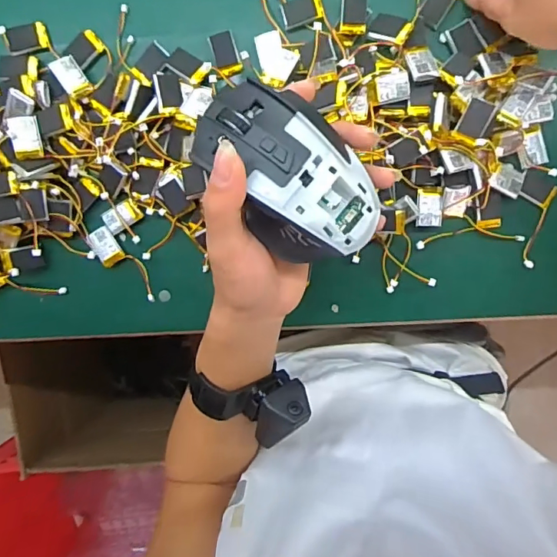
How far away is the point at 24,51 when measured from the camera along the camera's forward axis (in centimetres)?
40.3

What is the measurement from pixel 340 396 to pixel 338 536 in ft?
0.556

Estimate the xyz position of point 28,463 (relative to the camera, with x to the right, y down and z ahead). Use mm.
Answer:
(-415, 307, 798)

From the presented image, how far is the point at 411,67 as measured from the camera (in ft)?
1.177

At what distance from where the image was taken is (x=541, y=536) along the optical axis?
0.896ft

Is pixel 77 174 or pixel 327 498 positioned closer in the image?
pixel 327 498

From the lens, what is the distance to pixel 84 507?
1.277 metres

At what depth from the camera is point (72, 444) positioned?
85.0 cm

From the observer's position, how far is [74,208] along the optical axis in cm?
41.0

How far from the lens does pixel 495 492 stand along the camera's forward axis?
319 millimetres

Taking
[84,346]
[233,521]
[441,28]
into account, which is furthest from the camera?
[84,346]

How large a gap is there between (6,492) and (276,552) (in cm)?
101.3

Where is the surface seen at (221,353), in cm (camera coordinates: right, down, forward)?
(-4.0, 5.3, 34.2)

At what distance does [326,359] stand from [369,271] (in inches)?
5.85

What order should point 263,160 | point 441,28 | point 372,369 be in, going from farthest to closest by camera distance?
point 372,369 → point 441,28 → point 263,160

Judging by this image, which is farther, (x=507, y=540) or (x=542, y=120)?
(x=542, y=120)

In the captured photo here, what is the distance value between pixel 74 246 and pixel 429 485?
1.150 ft

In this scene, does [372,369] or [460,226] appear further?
[372,369]

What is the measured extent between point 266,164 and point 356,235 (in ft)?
0.225

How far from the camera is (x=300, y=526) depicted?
13.14 inches

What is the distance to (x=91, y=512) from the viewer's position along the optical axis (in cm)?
129.0

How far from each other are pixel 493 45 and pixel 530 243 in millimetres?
160

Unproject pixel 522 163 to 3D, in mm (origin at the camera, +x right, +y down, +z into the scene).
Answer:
(196, -93, 387)
